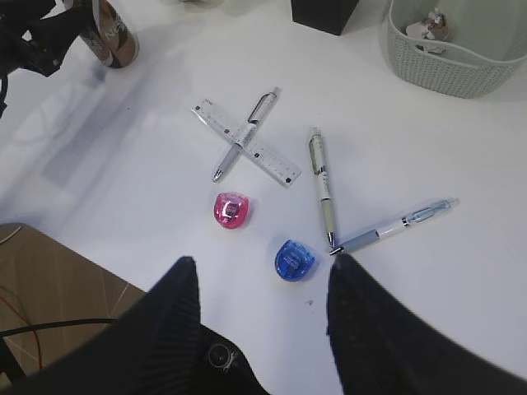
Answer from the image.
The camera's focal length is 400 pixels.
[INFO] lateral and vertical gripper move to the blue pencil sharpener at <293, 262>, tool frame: right by 4cm, down by 18cm
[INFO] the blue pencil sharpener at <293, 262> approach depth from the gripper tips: 25cm
